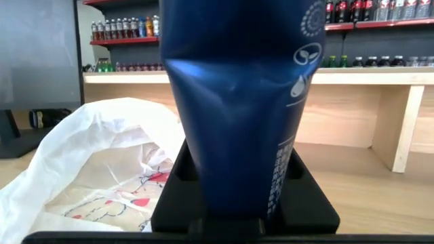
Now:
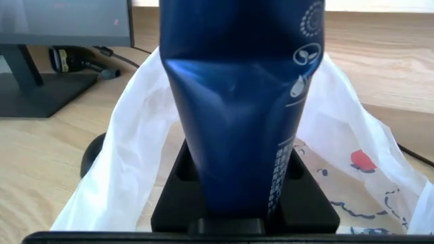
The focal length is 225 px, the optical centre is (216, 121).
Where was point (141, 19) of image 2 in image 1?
[93, 89]
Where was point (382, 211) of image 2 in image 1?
hidden
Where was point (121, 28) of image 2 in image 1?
[75, 96]
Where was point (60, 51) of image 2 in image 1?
[38, 112]
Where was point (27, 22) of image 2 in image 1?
[13, 95]
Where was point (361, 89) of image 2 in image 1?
hidden
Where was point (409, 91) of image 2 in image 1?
hidden
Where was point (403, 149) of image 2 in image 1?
hidden
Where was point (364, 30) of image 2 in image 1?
hidden
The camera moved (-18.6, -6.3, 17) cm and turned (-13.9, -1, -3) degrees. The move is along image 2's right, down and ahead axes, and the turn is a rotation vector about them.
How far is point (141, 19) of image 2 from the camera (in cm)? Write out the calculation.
Match in image 1: (93, 89)
Lens distortion: small
With the camera's turn undone = (93, 89) rotated by (13.9, 1, 3) degrees = (93, 24)
Disparity in x = 93 - 141 = -48 px
Pixels from centre = 93 - 216 = -123 px
Depth = (focal length · move right - pixels from centre · move ahead) / disparity = (225 · (-18.6) - (-123) · 17) / (-48) = (-4185 - (-2091)) / (-48) = -2094 / (-48) = 43.6 cm
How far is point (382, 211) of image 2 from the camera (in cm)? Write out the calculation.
Match in image 1: hidden, so can't triangulate
Depth by eye ≈ 21.0 cm
